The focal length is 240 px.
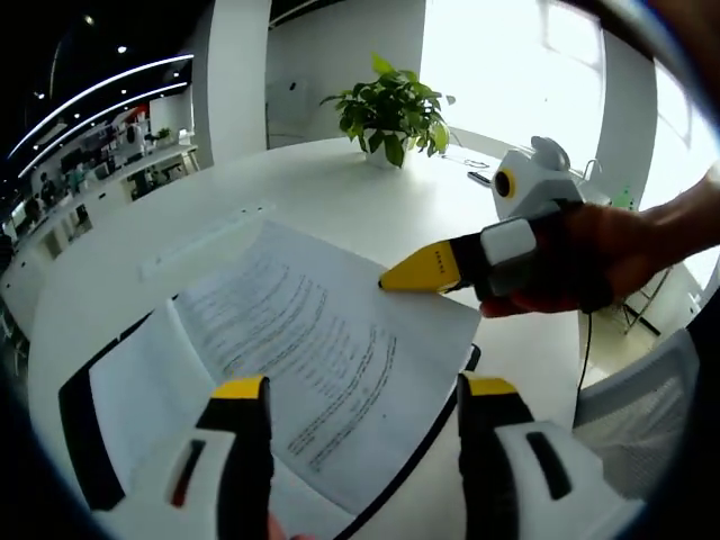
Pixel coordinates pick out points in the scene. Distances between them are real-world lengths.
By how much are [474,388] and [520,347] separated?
19.2cm

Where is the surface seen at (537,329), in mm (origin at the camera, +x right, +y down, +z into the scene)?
(225, 76, 238)

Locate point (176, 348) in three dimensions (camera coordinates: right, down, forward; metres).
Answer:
(-0.192, 0.080, 0.177)

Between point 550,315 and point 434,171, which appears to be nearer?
point 550,315

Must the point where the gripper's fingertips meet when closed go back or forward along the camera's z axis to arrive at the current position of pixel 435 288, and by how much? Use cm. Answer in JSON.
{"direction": "forward", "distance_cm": 2.3}

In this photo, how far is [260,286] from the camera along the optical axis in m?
0.258

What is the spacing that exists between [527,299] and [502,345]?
11.1 cm

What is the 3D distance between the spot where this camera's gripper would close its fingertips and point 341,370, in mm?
78

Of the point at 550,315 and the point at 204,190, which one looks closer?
the point at 550,315

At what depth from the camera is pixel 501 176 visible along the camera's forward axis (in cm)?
17.0

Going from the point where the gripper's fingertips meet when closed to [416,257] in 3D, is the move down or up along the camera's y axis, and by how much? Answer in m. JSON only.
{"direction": "up", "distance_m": 0.066}

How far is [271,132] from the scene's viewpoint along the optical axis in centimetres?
291.0

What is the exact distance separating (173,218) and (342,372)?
52.0 cm

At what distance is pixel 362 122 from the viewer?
601 mm

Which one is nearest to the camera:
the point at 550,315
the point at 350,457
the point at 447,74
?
the point at 350,457

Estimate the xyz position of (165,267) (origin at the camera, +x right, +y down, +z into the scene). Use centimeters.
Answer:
(-31.5, -0.5, 28.3)

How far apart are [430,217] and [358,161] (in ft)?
1.488

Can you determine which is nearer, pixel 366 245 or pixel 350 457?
pixel 350 457

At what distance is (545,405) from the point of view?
158 millimetres

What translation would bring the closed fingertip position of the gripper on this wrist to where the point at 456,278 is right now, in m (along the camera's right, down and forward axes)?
(0.051, -0.054, 0.015)

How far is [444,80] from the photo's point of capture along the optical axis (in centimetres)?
161.4

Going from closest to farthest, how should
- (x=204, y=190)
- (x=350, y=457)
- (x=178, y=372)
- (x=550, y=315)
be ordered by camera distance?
(x=350, y=457) → (x=178, y=372) → (x=550, y=315) → (x=204, y=190)

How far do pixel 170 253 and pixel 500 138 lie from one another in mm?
2400

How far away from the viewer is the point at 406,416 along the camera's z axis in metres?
0.156

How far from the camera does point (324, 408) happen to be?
0.159 metres

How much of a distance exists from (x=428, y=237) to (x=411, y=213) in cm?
9.2

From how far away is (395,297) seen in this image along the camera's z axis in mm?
156
